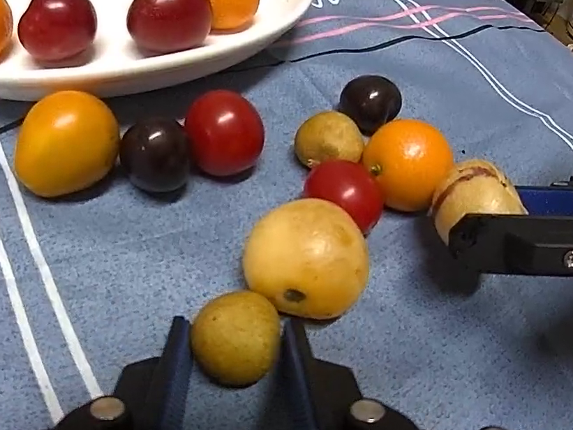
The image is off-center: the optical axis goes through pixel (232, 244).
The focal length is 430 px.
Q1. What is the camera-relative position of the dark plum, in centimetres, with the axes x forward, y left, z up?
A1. (14.3, 2.7, 2.2)

